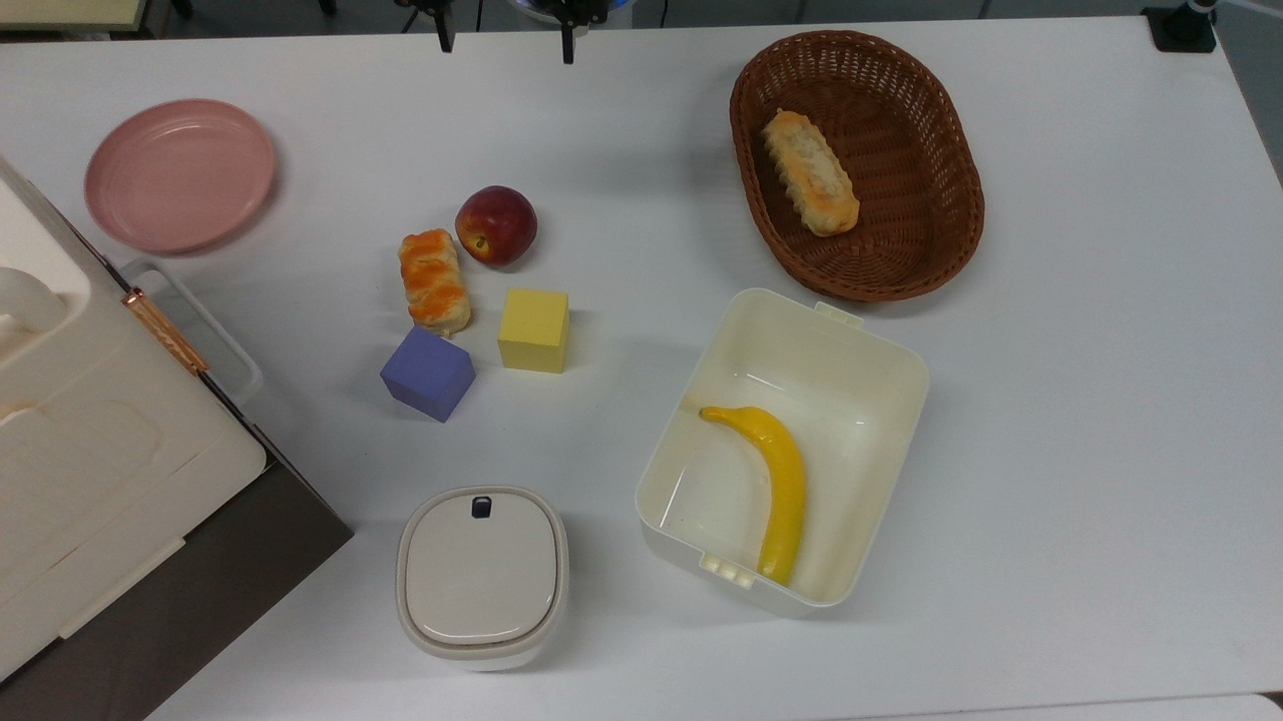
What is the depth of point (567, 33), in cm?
65.1
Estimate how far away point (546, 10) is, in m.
0.626
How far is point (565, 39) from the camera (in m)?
0.655
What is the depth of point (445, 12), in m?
0.654
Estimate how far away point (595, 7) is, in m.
0.624
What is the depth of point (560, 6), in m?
0.626
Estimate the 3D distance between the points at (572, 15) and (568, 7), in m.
0.006
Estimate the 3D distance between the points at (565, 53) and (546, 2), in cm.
5.4
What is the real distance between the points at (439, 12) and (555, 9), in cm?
8.9
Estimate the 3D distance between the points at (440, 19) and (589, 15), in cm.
11.1
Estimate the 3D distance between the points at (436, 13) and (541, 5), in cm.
8.2
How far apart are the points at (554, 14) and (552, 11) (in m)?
0.003
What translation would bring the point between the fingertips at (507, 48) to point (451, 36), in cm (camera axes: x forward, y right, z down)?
-0.4, -4.2, -0.8
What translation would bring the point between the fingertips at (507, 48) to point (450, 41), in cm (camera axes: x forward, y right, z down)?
-0.3, -4.3, -0.4
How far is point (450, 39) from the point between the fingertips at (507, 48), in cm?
4.3
